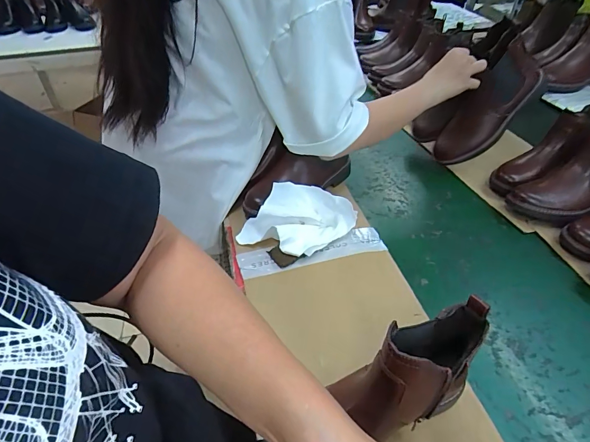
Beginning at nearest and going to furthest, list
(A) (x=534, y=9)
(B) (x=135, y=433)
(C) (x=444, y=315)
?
(B) (x=135, y=433), (C) (x=444, y=315), (A) (x=534, y=9)

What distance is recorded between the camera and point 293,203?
0.640 meters

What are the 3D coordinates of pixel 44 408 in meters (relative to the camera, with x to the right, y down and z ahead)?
(-0.109, 0.082, 0.159)

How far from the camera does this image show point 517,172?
0.738 metres

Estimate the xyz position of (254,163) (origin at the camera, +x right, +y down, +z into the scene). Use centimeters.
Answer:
(-7.9, -11.3, 71.1)

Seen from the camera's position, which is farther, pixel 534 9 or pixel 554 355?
pixel 534 9

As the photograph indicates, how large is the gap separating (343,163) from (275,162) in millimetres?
145

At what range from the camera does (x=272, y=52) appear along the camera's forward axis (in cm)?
51.8

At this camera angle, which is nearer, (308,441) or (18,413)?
(18,413)

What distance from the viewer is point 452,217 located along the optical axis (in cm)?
71.3

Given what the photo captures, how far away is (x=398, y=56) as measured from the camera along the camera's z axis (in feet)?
3.761

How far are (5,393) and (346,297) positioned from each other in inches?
19.71

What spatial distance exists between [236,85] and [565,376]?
2.058ft

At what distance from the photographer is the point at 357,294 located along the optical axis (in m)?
0.596

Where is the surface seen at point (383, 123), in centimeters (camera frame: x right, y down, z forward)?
(15.2, -16.7, 62.2)

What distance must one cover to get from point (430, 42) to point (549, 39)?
20.14 inches

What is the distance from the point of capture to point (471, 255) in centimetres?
63.8

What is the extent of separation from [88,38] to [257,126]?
4.935ft

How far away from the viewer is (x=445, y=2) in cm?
158.7

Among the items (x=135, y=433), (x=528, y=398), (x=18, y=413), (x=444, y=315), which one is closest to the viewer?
(x=18, y=413)

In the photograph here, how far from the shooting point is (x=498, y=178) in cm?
74.4

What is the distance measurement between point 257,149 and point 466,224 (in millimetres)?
424

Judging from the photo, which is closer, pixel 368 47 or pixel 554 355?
pixel 554 355
